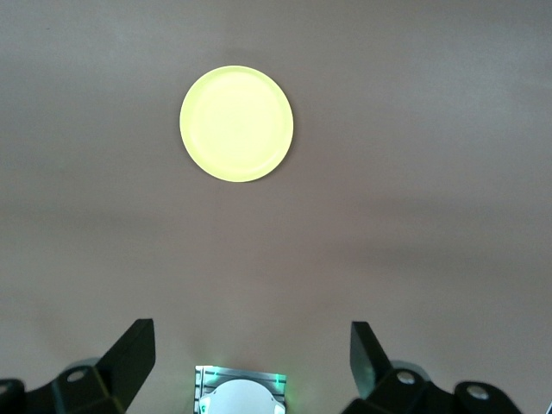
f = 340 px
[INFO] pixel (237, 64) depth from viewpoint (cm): 53
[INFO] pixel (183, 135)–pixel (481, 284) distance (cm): 61
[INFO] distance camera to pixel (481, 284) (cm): 63
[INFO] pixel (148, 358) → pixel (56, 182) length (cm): 58
